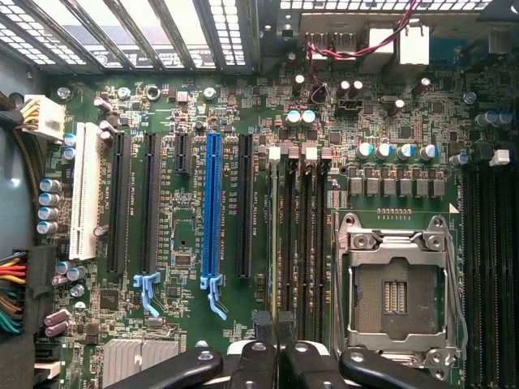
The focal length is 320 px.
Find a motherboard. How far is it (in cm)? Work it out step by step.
Location: (224, 200)
Opposite edges: (38, 227), (463, 225)
Size in the image = √((463 − 38)² + (227 − 225)²) = 425 px
Physical size ≈ 27.1 cm
Depth = focal length × physical size / size in the image = 320 × 27.1 / 425 = 20.4 cm
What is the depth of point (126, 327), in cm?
20.4
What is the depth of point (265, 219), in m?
0.21
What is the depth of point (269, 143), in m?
0.21
